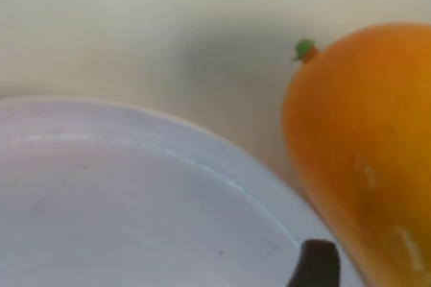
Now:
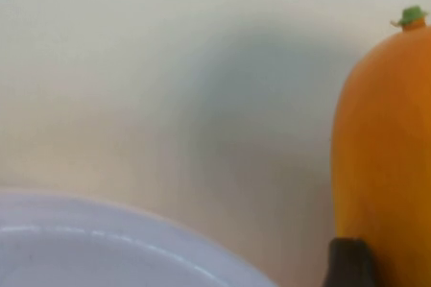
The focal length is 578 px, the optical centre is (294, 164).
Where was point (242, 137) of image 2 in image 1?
[265, 83]
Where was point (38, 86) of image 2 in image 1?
[94, 29]
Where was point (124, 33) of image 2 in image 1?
out of view
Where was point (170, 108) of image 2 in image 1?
[205, 54]
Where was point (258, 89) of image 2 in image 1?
[282, 42]
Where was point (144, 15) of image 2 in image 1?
out of view
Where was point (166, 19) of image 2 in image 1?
out of view
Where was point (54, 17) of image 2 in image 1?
out of view
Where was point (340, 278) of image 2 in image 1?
on the gripper
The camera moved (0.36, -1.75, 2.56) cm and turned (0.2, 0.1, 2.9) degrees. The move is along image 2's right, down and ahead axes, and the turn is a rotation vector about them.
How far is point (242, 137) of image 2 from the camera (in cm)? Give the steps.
Same point in image 1: (265, 83)
Lens distortion: small
With the camera's turn undone = (265, 83) rotated by (-0.2, -0.1, -2.9) degrees = (260, 87)
Parallax in y = 87 - 137 = -50 px
Pixels from centre = 87 - 164 = -77 px
Depth = (focal length * move down - pixels from centre * move ahead) / parallax = (578 * (-1.75) - (-77) * 2.56) / (-50) = (-1011.5 - (-197.12)) / (-50) = -814.38 / (-50) = 16.3 cm
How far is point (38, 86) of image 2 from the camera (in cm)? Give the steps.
Same point in image 1: (94, 29)
Lens distortion: small
With the camera's turn undone = (94, 29) rotated by (-0.2, -0.1, -2.9) degrees = (87, 41)
Parallax in x = 87 - 38 = 49 px
Pixels from centre = 87 - 294 = -207 px
Depth = (focal length * move right - pixels from centre * move ahead) / parallax = (578 * 0.36 - (-207) * 2.56) / 49 = (208.08 - (-529.92)) / 49 = 738 / 49 = 15.1 cm
